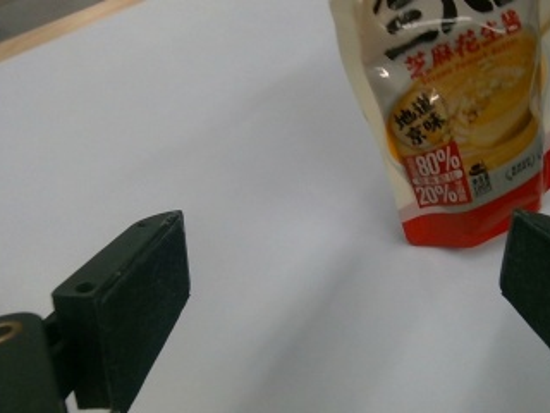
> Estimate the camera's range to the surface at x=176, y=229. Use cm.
~8.7 cm
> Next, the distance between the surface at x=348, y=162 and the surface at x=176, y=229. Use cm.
~14.9 cm
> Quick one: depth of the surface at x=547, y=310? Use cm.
~7.7 cm
